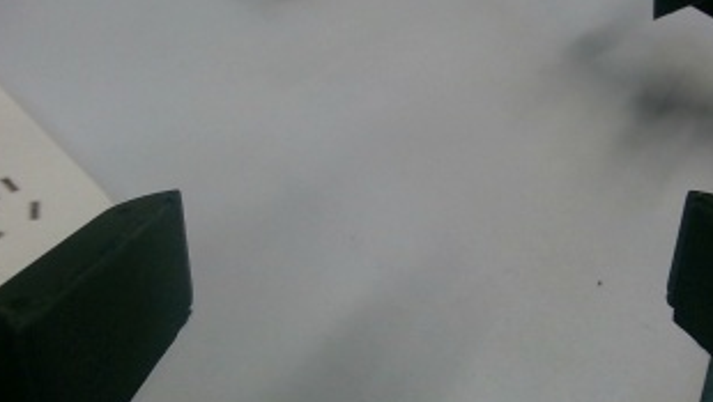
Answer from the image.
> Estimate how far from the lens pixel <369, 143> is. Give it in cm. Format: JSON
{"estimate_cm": 27.4}
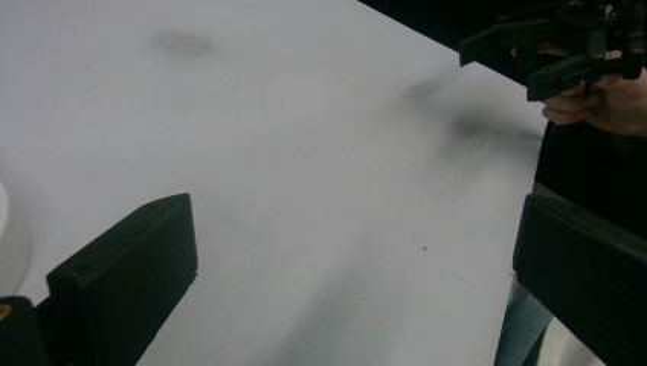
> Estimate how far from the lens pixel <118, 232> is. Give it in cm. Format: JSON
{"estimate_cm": 6.8}
